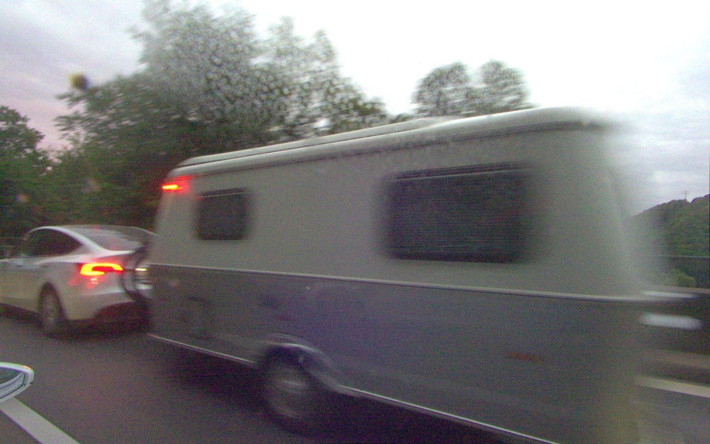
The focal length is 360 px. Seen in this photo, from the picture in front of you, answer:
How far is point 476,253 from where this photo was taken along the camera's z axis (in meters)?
1.97

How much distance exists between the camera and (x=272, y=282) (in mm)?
2771

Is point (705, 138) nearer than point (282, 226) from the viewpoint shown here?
Yes

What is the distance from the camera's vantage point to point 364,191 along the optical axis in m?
2.39

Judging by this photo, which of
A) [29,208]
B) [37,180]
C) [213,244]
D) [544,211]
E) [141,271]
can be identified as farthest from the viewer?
[37,180]

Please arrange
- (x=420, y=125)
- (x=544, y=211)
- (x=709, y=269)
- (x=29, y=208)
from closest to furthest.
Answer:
(x=709, y=269), (x=544, y=211), (x=420, y=125), (x=29, y=208)

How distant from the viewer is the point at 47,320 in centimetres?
612

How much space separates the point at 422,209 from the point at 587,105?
3.15 feet

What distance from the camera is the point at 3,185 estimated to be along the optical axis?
117ft

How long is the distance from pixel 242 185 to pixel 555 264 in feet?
7.72

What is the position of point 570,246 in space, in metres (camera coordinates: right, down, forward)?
(1.07, 0.08, 1.81)

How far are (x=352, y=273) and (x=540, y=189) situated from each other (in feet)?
3.93

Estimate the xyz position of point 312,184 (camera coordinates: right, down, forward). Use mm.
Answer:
(-314, -311, 2639)

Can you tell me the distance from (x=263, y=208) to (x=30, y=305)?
5.47 meters

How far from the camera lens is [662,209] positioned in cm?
159

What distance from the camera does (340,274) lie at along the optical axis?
7.96 feet

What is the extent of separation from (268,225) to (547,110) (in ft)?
6.65

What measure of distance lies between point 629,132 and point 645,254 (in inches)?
21.6

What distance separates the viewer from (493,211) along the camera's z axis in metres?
2.02

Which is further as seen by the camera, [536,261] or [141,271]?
[141,271]

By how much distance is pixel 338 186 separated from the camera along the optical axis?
251 cm

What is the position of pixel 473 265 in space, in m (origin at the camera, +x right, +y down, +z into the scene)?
(0.65, 0.19, 1.98)

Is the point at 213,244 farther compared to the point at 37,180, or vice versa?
the point at 37,180
